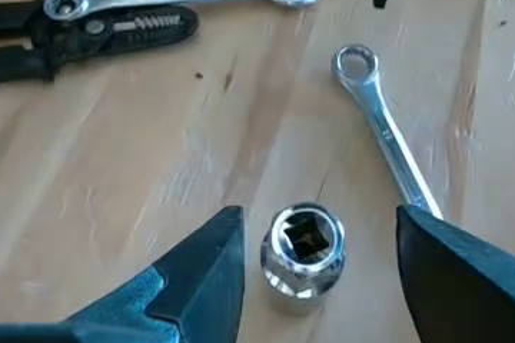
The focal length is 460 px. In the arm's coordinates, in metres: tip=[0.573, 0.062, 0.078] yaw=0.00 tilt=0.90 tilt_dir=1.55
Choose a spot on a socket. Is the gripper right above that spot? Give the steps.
Socket: pixel (303, 253)
Spot straight below the gripper: (315, 259)
Error right in the image ≈ -0.003 m
Error up in the image ≈ 0.002 m
Image right, in the arm's axes = (cos(yaw), sin(yaw)) = (cos(0.00), sin(0.00)) = (1.000, 0.000)
Image up, in the arm's axes = (-sin(yaw), cos(yaw)) = (0.000, 1.000)
Move = error right * image right + error up * image up = -0.003 * (1.000, 0.000) + 0.002 * (0.000, 1.000) = (-0.003, 0.002) m
Target = tip + move = (0.573, 0.062) + (-0.003, 0.002) = (0.570, 0.064) m
Length of the move = sqrt((-0.003)^2 + 0.002^2) = 0.004 m
Lined up (within 0.02 m)? 0.004 < 0.02, so yes
